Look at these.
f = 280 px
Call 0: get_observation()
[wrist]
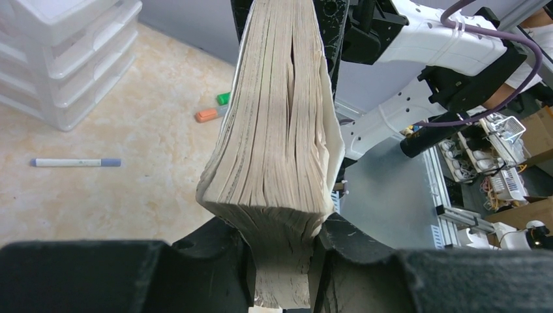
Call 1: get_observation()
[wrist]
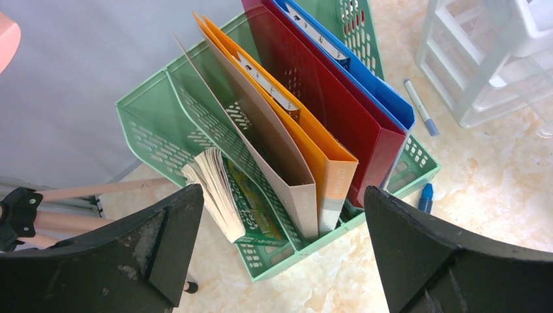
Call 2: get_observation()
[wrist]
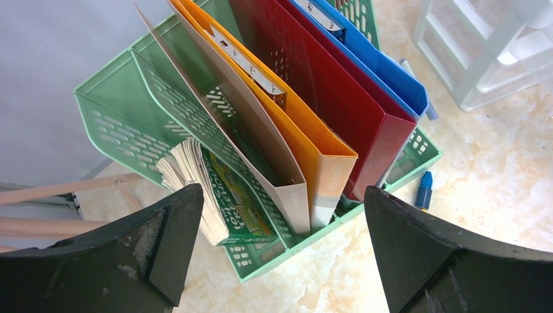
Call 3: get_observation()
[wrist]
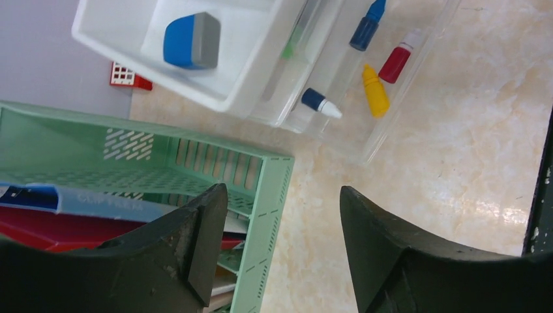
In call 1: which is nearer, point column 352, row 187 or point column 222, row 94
point column 352, row 187
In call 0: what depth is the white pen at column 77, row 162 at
463 mm
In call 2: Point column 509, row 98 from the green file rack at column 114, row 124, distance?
577 mm
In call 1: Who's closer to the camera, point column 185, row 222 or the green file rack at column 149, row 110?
point column 185, row 222
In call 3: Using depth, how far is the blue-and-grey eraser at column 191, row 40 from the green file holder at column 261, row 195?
207 mm
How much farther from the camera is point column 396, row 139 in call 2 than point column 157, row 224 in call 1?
92 mm
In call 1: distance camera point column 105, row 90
528 mm
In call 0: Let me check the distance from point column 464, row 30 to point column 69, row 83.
545 mm
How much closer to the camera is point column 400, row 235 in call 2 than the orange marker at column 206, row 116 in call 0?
523 mm
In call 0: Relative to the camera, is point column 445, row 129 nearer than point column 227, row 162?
no
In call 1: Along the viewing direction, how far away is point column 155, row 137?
407 mm
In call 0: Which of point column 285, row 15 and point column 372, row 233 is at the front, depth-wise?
point column 285, row 15
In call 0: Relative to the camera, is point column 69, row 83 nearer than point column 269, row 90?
no
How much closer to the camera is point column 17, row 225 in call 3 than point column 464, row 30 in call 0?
142 mm
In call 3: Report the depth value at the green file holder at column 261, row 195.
372 mm
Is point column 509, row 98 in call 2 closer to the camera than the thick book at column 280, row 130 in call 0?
no
